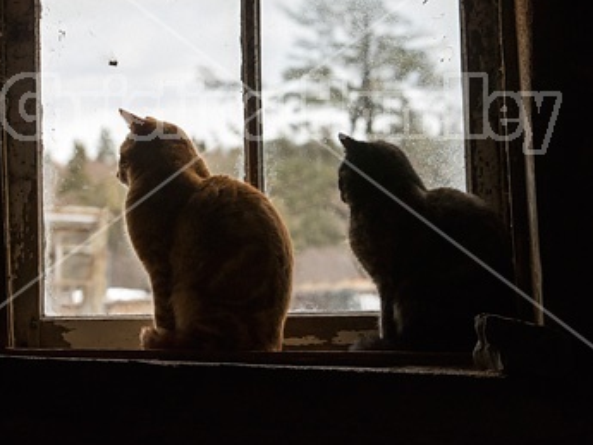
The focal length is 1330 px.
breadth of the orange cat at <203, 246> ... 0.7 feet.
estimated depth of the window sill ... 5.9 feet.
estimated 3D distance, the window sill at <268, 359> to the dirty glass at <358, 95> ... 1.7 feet.
